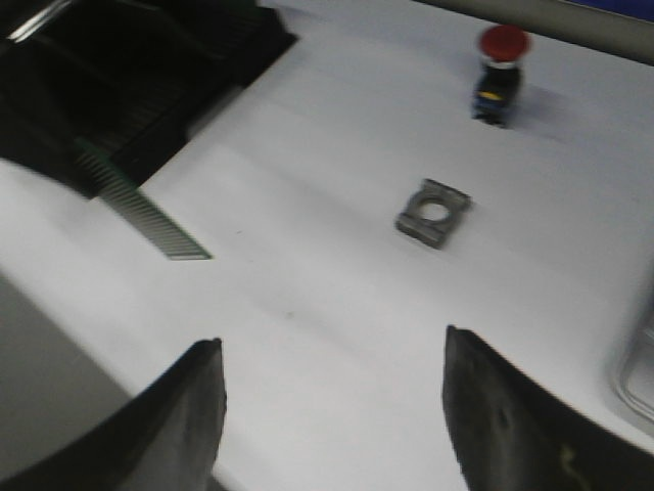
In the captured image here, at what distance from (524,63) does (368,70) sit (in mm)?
147

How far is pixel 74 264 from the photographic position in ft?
1.402

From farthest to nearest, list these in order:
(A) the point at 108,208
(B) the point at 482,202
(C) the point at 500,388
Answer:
(A) the point at 108,208 → (B) the point at 482,202 → (C) the point at 500,388

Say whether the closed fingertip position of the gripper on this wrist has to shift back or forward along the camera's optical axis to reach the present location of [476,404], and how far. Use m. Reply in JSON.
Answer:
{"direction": "back", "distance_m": 0.022}

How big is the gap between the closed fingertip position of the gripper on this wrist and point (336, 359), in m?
0.238

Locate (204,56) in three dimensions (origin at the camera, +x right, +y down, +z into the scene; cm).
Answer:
(-11.8, -17.5, 50.2)

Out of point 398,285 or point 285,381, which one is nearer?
point 285,381

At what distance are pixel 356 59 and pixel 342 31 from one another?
0.051 metres

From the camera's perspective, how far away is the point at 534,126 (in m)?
0.435

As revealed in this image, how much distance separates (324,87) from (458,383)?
0.437 metres

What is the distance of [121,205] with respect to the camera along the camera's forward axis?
10.36 inches

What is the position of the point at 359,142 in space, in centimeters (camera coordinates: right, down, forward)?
(3.2, -8.3, 45.6)

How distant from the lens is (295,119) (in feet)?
1.589

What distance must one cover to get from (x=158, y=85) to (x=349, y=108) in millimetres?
187

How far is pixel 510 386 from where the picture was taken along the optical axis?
0.284 ft

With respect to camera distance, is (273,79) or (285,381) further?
(273,79)

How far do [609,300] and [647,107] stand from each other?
0.621ft

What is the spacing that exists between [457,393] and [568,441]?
3.5cm

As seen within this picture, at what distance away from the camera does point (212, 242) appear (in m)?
0.418

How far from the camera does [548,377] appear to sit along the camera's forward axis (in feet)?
1.058

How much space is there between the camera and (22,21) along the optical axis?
471 mm

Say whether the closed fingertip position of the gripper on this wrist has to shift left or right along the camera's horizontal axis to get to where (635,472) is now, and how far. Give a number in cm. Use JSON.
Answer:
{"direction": "right", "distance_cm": 3.6}

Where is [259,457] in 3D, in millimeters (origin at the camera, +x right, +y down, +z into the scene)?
(-41, 141, 321)

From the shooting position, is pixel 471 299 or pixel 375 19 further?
pixel 375 19

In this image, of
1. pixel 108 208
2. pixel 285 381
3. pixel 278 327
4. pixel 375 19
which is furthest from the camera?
pixel 375 19

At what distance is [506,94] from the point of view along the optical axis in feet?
1.350

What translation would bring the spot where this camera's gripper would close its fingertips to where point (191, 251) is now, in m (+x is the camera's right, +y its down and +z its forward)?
(-0.072, -0.023, 0.147)
